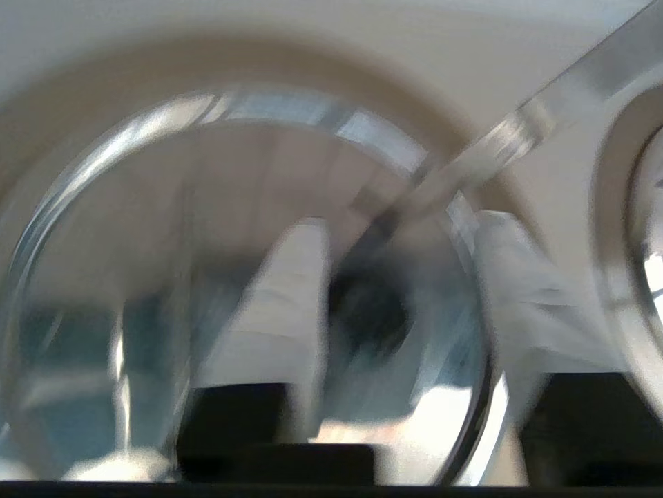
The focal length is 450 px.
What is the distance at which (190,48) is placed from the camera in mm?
248

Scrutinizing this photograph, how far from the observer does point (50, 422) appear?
190 mm

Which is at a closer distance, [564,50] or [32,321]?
[32,321]

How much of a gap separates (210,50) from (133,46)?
38 mm

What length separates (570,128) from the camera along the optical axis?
1.003 feet

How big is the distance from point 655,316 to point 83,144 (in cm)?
34.3

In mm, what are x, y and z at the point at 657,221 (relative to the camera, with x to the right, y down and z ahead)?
(228, -19, 297)

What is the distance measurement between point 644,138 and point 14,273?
15.59 inches

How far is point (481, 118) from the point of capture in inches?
11.35

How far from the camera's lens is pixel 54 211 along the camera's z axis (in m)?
0.21

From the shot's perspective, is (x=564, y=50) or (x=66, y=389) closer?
(x=66, y=389)

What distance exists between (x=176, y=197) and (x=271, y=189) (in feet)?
0.15

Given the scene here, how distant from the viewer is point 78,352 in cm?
20.0

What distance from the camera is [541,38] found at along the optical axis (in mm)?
319

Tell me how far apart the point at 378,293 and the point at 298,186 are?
73 mm

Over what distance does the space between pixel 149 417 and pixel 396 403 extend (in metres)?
0.12

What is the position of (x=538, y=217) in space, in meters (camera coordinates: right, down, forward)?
(0.133, -0.020, 0.279)

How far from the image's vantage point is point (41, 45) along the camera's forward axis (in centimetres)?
22.8

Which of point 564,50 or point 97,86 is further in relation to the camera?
point 564,50

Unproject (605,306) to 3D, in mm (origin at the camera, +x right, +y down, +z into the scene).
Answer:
(173, 36, 271)

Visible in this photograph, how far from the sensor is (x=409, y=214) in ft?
0.84
